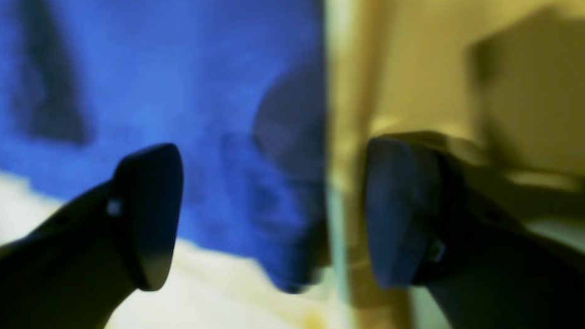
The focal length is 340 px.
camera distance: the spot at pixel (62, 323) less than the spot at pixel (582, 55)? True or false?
True
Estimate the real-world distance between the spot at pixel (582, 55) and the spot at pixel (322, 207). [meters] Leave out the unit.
0.081
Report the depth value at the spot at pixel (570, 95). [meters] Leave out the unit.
0.092
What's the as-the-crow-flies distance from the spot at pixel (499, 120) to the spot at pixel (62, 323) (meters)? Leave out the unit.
0.121
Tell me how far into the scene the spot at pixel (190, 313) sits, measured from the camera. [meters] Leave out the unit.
0.193
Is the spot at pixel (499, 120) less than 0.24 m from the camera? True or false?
True
